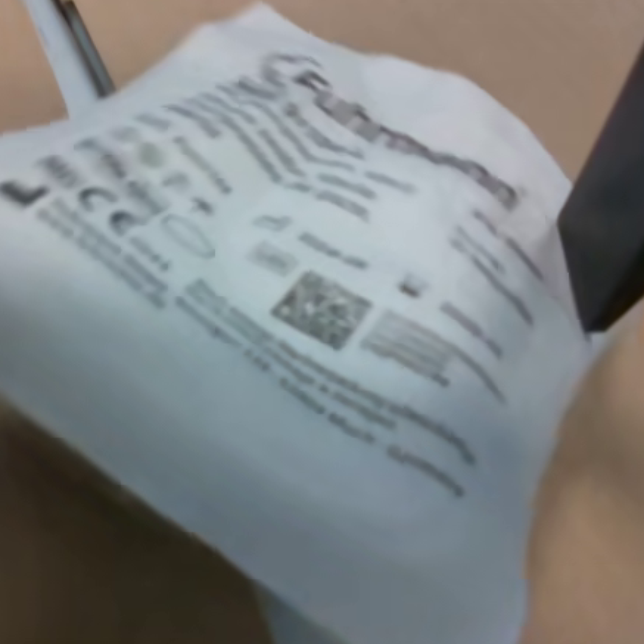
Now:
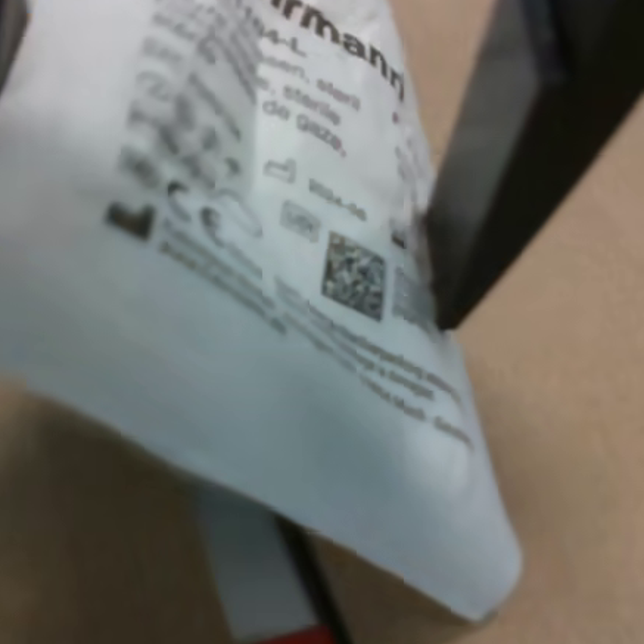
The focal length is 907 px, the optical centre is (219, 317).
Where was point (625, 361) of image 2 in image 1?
out of view
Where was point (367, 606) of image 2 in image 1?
out of view
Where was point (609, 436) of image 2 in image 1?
out of view
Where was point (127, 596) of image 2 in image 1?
out of view
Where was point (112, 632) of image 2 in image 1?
out of view
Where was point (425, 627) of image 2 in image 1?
out of view
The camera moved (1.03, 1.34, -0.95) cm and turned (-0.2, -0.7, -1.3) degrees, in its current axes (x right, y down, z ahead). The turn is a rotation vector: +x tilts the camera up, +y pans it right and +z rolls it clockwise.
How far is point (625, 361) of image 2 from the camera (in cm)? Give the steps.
Same point in image 1: out of view, so can't triangulate
Depth by eye ≈ 13.7 cm
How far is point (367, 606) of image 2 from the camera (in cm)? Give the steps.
Same point in image 1: out of view, so can't triangulate
Depth by eye ≈ 10.5 cm
